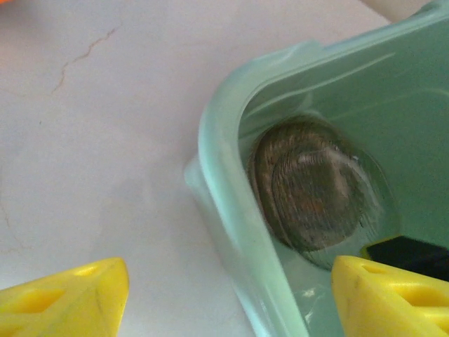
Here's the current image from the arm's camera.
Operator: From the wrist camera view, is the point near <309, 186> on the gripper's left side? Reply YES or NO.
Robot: NO
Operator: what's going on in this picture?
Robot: a pale green plastic bin sits on a light surface with a round, shiny brownish thing inside it, seen between two yellow gripper fingers.
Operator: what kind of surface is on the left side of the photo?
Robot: a pale, whitish surface with thin cracks or lines
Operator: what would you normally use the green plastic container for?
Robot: holding or storing things
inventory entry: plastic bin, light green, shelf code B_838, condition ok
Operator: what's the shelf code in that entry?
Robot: B_838
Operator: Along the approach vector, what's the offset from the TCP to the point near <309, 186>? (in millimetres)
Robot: roughly 202mm
